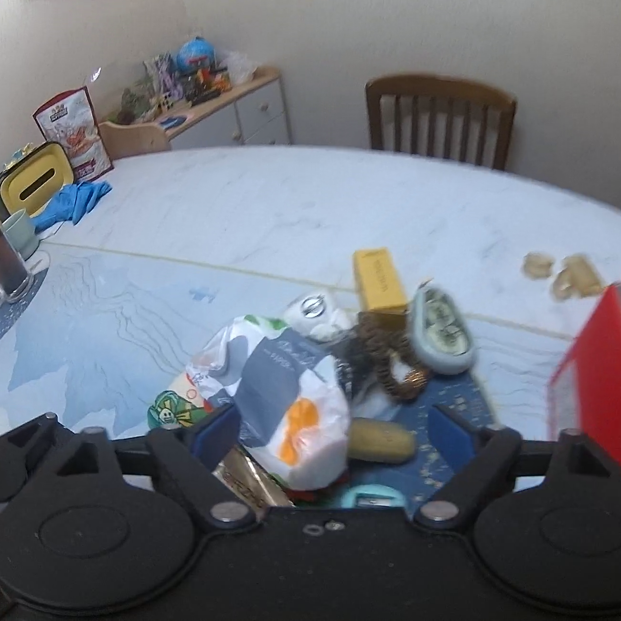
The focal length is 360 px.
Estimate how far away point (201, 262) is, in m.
0.379
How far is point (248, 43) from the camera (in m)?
0.928
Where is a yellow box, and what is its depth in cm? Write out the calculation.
Pixel: (380, 282)
Edge pixels: (358, 293), (400, 284)
Apparent span = √((400 − 358)² + (293 − 284)²) = 43 px
True span ≈ 3.5 cm
Distance from the camera = focal length × true span ÷ apparent span = 360 × 3.5 ÷ 43 = 29.3 cm
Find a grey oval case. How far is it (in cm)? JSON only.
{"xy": [442, 330], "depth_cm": 26.7}
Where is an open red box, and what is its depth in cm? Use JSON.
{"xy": [602, 382], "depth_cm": 15.3}
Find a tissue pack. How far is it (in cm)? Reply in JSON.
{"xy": [296, 411], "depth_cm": 17.8}
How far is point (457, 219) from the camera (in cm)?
39.2
